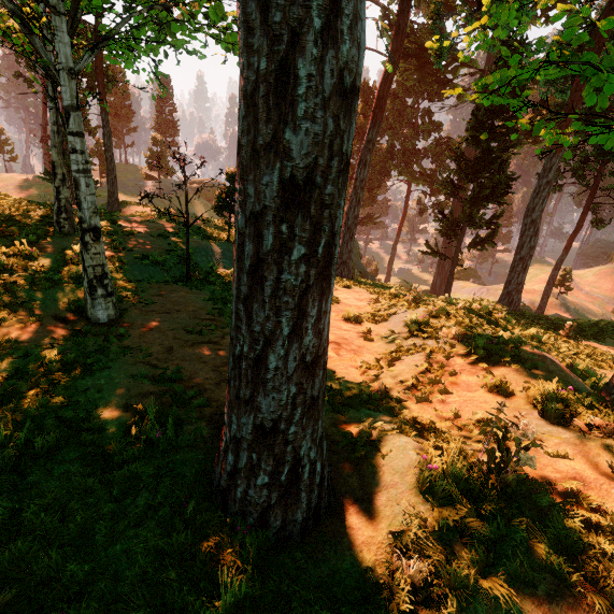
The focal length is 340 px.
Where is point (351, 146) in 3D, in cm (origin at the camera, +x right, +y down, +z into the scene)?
(34, -126, 265)

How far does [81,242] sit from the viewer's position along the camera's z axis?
7.19m

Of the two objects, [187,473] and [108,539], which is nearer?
[108,539]

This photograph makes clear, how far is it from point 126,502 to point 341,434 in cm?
273

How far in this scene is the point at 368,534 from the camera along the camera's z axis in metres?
3.65

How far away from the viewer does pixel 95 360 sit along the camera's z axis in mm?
6201

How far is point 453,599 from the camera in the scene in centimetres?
293

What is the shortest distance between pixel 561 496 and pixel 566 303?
44.4 meters

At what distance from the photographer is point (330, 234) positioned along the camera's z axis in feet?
9.00

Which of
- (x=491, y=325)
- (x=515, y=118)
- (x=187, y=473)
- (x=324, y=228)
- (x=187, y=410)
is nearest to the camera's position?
(x=324, y=228)

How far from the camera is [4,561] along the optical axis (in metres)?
3.04

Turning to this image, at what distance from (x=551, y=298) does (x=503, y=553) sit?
43263mm

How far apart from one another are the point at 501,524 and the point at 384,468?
1.27m

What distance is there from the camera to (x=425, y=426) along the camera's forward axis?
5.11m

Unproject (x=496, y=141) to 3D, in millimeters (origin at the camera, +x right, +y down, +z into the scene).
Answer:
(12158, -10707, 22052)

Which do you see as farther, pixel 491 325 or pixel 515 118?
pixel 515 118

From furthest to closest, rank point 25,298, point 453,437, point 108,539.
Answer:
point 25,298 > point 453,437 > point 108,539

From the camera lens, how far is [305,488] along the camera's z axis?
346cm

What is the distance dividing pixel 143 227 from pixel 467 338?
14.1 m

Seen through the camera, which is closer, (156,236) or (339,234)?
(339,234)

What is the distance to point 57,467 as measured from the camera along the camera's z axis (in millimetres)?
4077

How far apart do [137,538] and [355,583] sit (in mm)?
2108

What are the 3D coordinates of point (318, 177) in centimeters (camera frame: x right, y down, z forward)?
(8, -95, 248)
